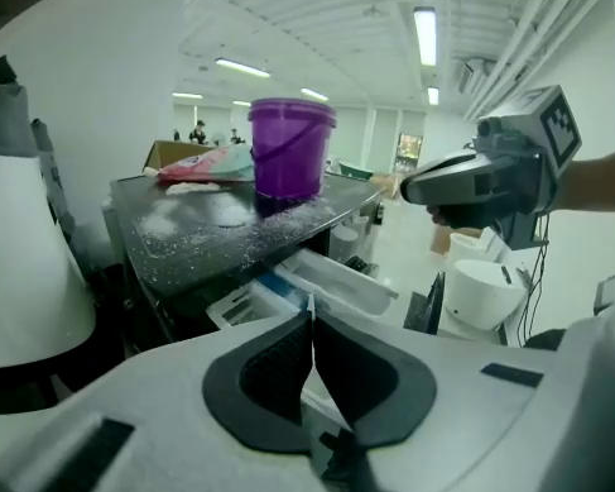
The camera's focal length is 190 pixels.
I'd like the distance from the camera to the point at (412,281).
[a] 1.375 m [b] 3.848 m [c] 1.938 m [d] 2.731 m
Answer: c
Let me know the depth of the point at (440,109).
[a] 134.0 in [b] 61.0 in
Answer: a
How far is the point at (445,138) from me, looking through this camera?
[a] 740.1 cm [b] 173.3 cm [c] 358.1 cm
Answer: c
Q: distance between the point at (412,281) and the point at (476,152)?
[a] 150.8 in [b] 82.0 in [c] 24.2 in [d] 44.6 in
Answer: b
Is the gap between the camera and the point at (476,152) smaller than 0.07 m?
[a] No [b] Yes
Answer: a
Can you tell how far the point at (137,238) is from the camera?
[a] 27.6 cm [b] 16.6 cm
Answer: b
